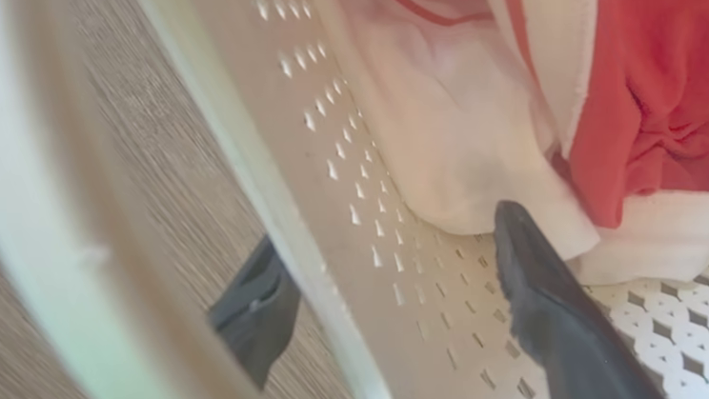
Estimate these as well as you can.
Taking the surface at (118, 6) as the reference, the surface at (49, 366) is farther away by 7.0 cm.
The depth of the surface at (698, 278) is 14.9 cm.
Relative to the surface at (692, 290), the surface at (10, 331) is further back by 12.0 cm.
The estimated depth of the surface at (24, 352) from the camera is 27.0 cm.
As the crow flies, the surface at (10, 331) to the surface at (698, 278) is 32.0 cm.
